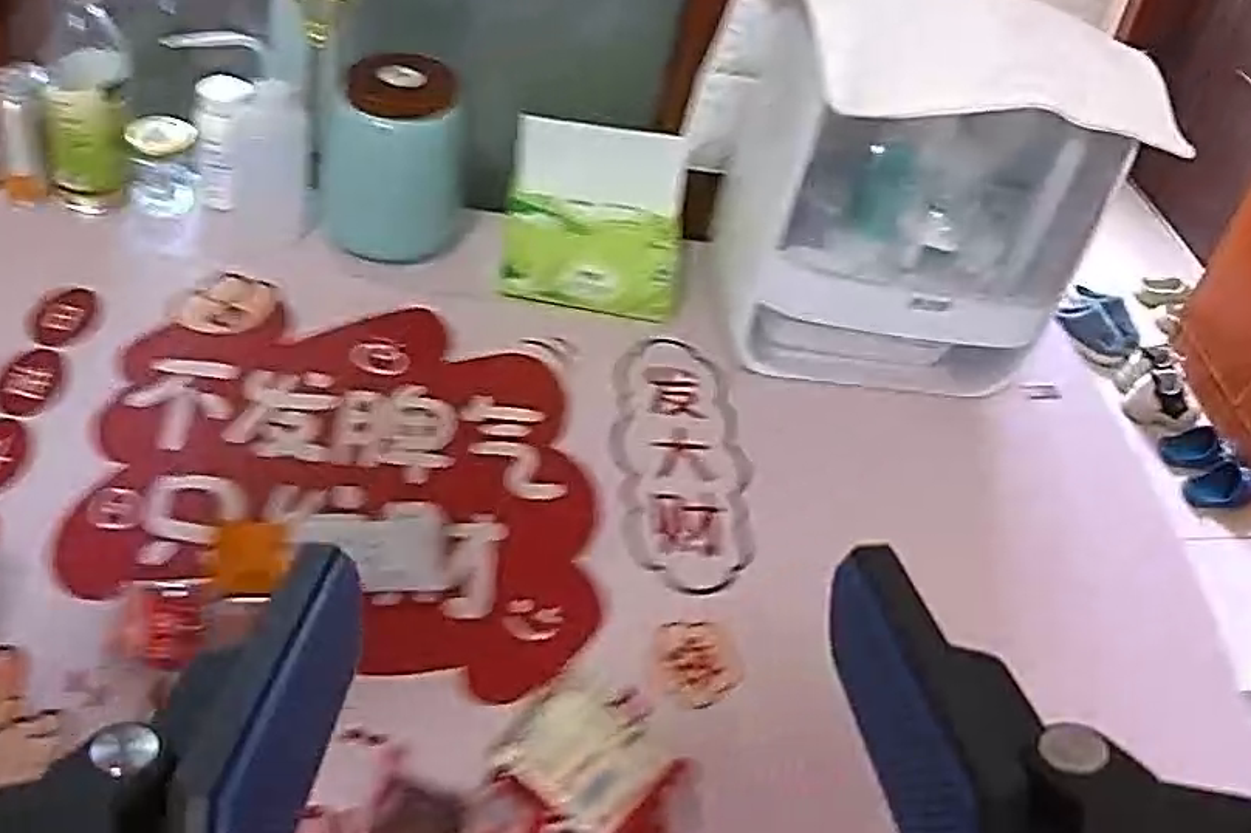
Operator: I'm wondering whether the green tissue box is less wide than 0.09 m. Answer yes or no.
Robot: No.
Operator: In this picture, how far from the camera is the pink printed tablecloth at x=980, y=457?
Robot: 0.664 m.
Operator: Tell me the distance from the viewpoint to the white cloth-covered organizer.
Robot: 0.612 m.
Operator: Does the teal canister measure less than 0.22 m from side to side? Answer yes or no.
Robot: Yes.
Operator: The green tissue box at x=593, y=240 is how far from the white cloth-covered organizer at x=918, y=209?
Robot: 0.231 m.
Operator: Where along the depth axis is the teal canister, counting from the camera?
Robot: 0.663 m.
